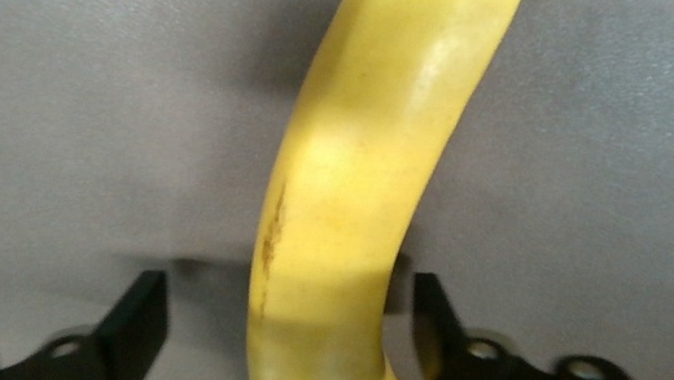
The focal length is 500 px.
Q1. Would you say the end effector should go up or down, in its camera view, to point directly at the banana seen at (388, 149)?
A1. Up.

Q2. How far sideways must you move the gripper to be aligned with the banana seen at (388, 149)?
A2. Right 2.5 cm.

Q3. What depth does the camera see the banana seen at (388, 149) at?
A3. 11.0 cm.

